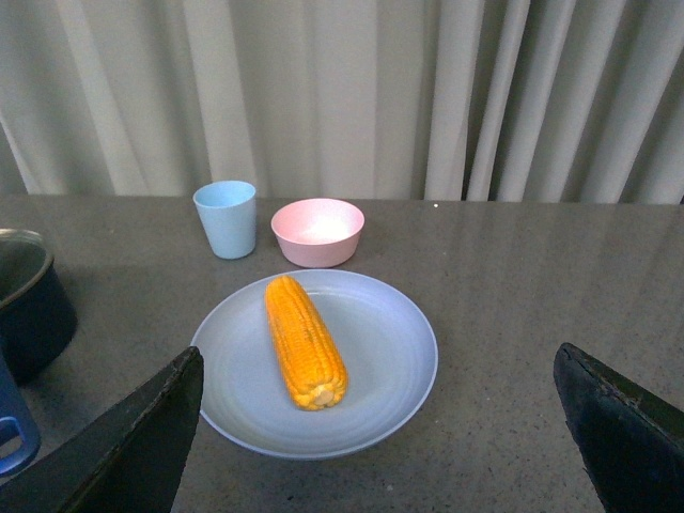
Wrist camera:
lens-to-plate seen at (395, 363) distance:
0.398 m
farther target (the point at (325, 405), the point at (574, 131)):
the point at (574, 131)
farther of the point at (556, 33) and the point at (22, 460):
the point at (556, 33)
further back: the point at (447, 333) or the point at (59, 274):
the point at (59, 274)
estimated depth of the point at (139, 48):
0.590 m
the plate seen at (395, 363) ↔ the point at (574, 131) distance:
0.474 m
